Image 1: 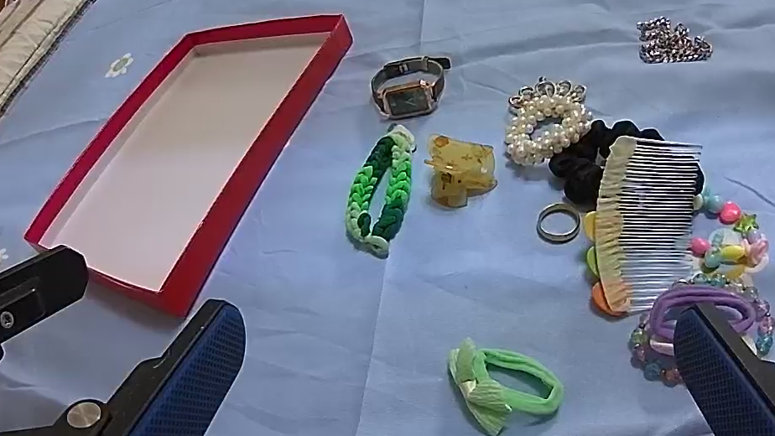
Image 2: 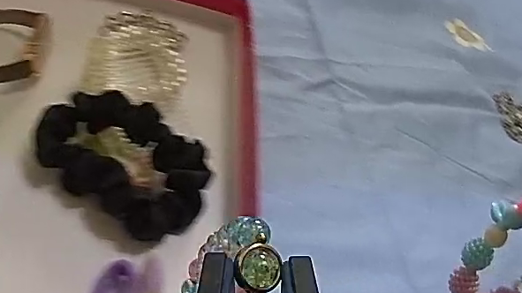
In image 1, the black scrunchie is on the right.
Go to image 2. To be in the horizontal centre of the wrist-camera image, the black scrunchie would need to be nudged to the right.
